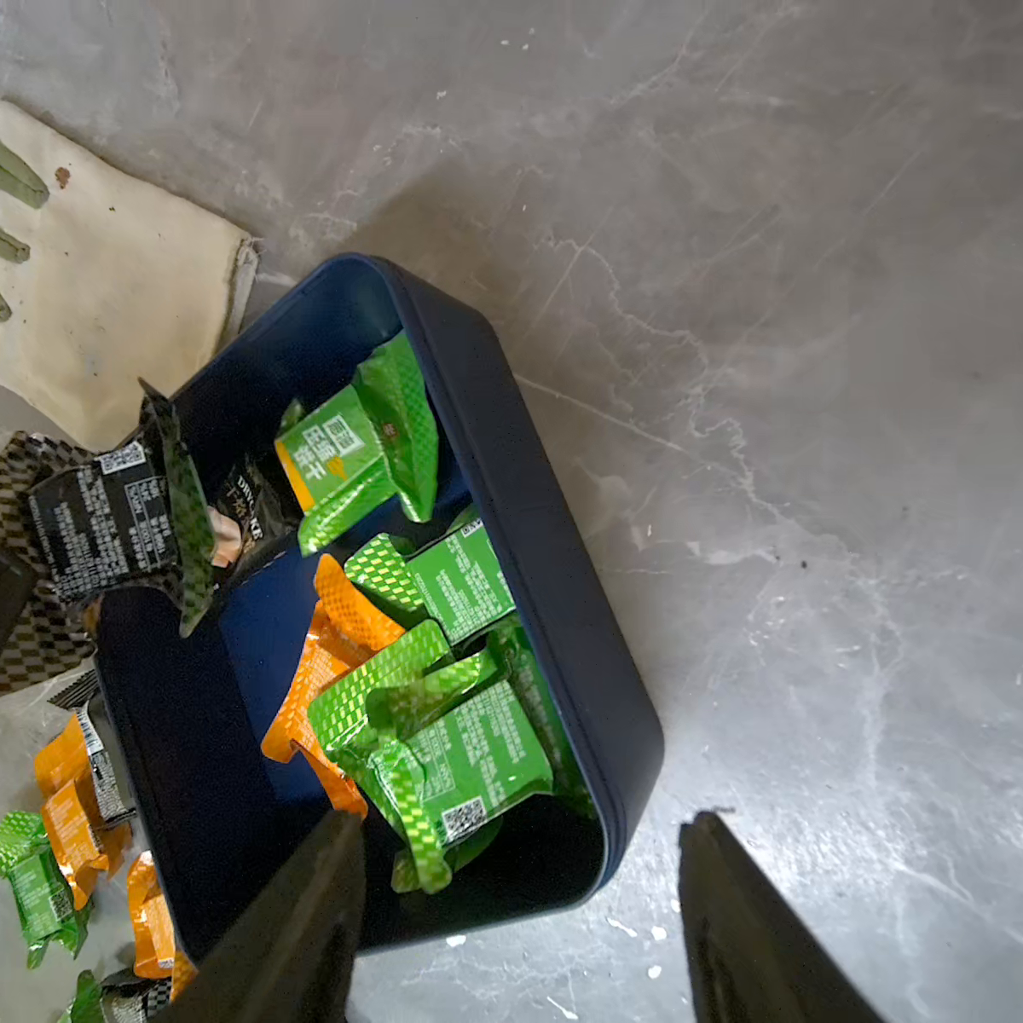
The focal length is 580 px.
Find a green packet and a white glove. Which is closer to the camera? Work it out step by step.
Green packet: at (13, 846), depth ≈ 34.4 cm
White glove: at (127, 289), depth ≈ 30.0 cm
Comparison: 30.0 < 34.4
Answer: white glove
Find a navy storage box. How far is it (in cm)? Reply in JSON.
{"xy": [195, 694], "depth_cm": 26.3}
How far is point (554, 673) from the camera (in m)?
0.154
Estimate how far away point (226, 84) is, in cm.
27.6
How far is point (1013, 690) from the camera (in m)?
0.158
